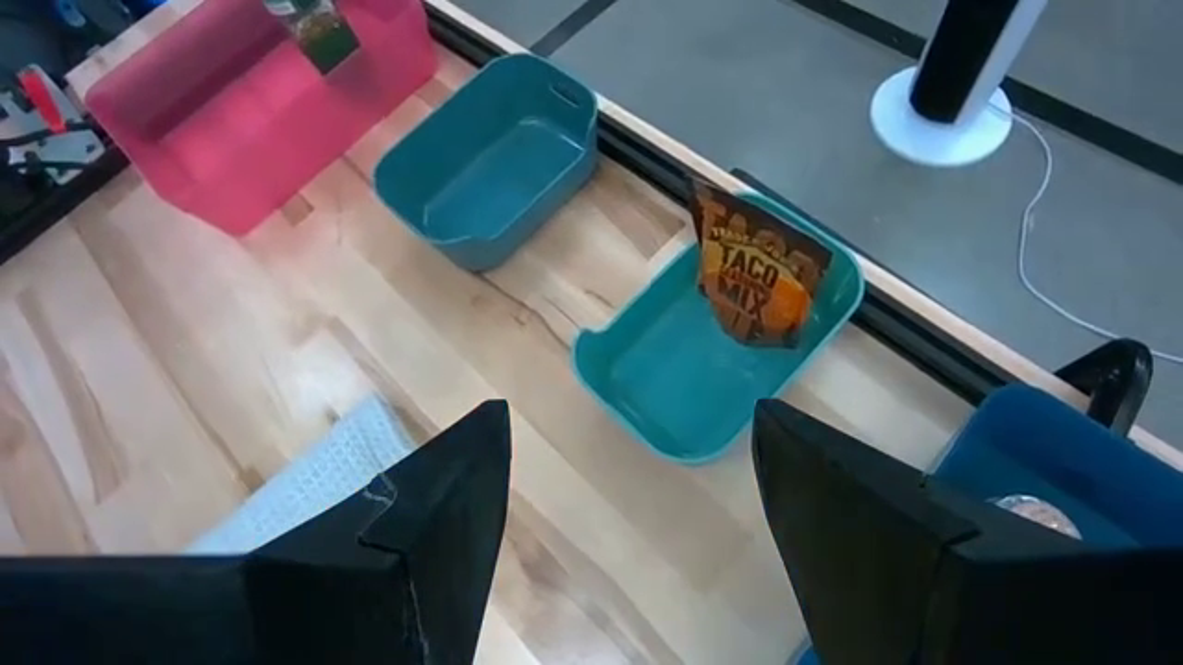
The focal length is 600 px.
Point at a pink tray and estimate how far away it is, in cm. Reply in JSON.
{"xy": [219, 109], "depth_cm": 56.6}
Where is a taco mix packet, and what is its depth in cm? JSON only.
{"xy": [762, 261], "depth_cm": 30.6}
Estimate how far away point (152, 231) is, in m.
0.52
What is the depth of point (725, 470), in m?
0.35
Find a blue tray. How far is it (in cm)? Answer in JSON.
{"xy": [490, 165], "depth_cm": 47.4}
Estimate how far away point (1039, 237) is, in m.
1.25
